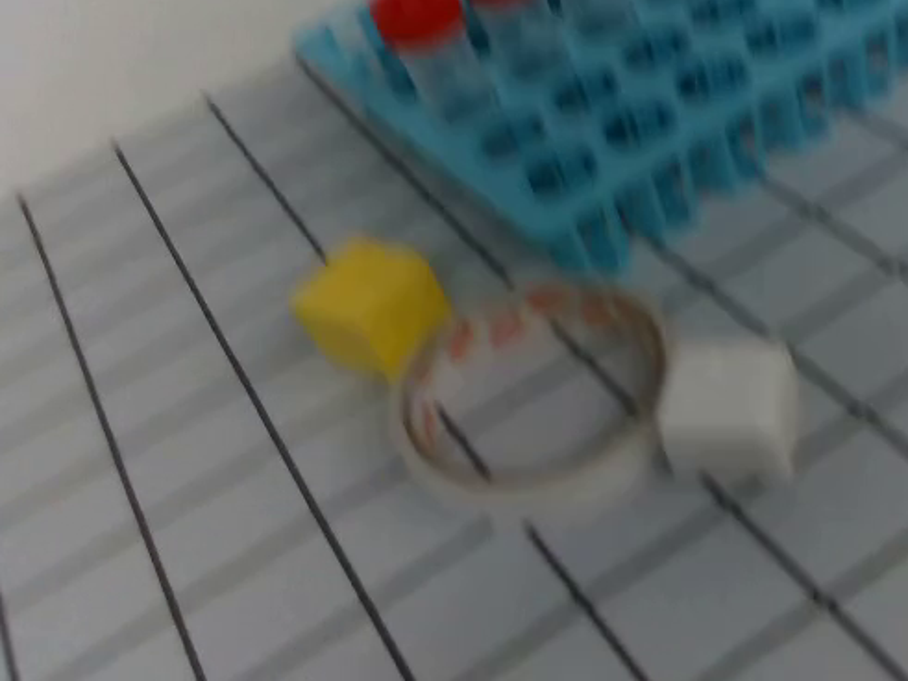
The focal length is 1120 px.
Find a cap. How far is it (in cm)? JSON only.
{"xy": [417, 10], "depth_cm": 38.4}
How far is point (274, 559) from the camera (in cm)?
35.0
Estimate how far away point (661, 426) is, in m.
0.320
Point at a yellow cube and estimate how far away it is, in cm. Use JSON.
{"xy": [372, 306], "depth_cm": 37.6}
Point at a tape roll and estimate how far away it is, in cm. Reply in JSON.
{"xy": [605, 472], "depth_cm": 32.7}
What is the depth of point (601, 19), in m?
0.445
